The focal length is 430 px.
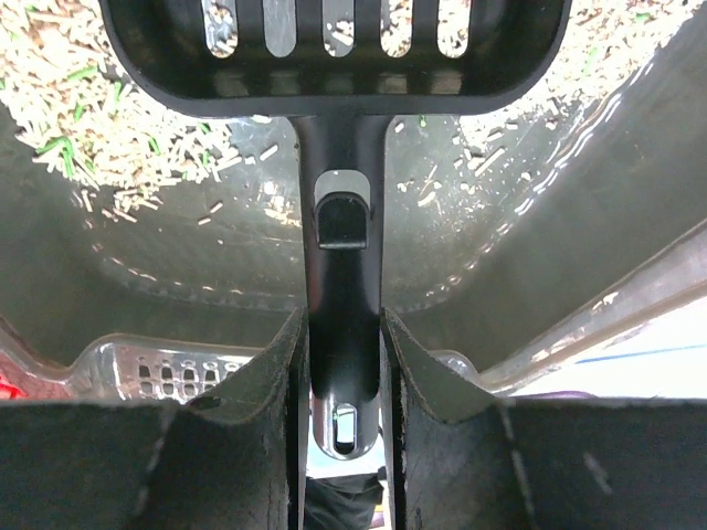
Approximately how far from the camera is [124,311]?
0.24 meters

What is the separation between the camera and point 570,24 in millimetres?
148

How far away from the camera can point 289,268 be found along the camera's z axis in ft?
0.85

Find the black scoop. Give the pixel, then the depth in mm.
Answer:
[343,84], 98 mm

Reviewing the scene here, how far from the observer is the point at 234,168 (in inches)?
7.54

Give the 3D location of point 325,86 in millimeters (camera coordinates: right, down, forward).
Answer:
(-6, -41, 98)

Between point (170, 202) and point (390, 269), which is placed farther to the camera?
point (390, 269)

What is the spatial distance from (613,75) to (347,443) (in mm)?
168

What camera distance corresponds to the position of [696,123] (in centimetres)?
15.2

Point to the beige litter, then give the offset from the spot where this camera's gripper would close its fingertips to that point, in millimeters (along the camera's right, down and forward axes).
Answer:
(65, 99), offset (-101, -78, 4)

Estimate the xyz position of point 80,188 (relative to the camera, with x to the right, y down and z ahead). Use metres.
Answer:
(-0.123, -0.035, 0.194)

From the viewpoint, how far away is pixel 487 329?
24.1cm

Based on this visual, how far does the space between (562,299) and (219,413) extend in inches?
6.66

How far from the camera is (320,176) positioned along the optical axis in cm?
10.6

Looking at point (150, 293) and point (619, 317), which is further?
point (150, 293)

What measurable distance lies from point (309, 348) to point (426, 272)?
0.16 meters

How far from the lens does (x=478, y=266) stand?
0.26m

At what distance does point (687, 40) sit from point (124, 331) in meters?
0.28

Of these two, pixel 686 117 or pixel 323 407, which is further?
pixel 686 117
